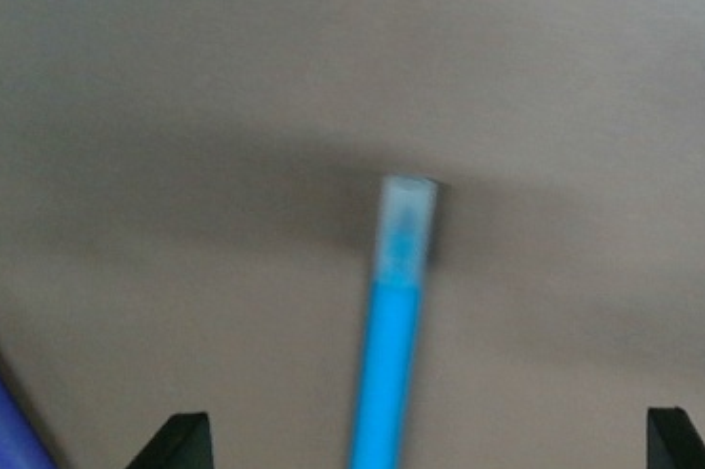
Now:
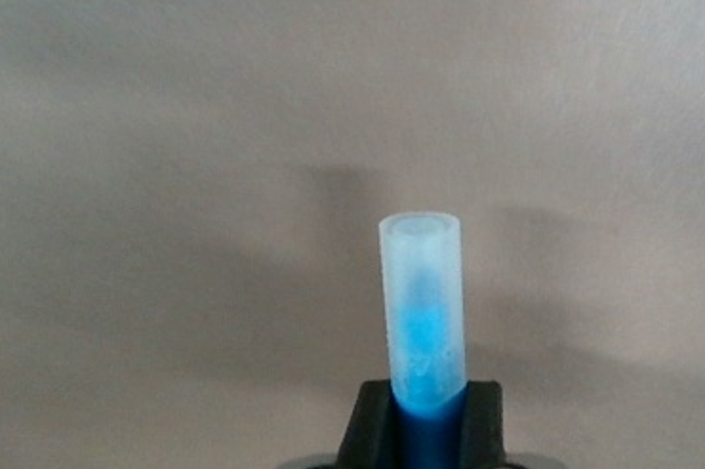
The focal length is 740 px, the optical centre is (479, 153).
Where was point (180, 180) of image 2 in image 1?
[144, 97]
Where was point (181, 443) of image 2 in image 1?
[164, 308]
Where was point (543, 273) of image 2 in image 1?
[442, 163]
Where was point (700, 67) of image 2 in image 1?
out of view
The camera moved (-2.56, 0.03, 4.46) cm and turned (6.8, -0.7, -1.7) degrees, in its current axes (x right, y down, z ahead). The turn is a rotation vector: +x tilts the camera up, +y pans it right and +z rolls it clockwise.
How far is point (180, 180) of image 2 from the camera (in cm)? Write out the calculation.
Same point in image 1: (144, 97)
Lens distortion: small
Corrected for the turn = (144, 97) rotated by (-6.8, 0.7, 1.7) degrees = (156, 175)
Disparity in x = 156 - 180 = -24 px
Pixels from centre = 156 - 479 = -323 px
Depth = (focal length * move right - pixels from centre * move ahead) / disparity = (740 * (-2.56) - (-323) * 4.46) / (-24) = (-1894.4 - (-1440.58)) / (-24) = -453.82 / (-24) = 18.9 cm
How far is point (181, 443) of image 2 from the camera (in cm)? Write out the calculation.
Same point in image 1: (164, 308)
Lens distortion: small
Corrected for the turn = (164, 308) rotated by (-6.8, 0.7, 1.7) degrees = (159, 392)
Disparity in y = 392 - 443 = -51 px
Pixels from centre = 392 - 153 = 239 px
Depth = (focal length * move down - pixels from centre * move ahead) / disparity = (740 * 0.03 - 239 * 4.46) / (-51) = (22.2 - 1065.94) / (-51) = -1043.74 / (-51) = 20.5 cm
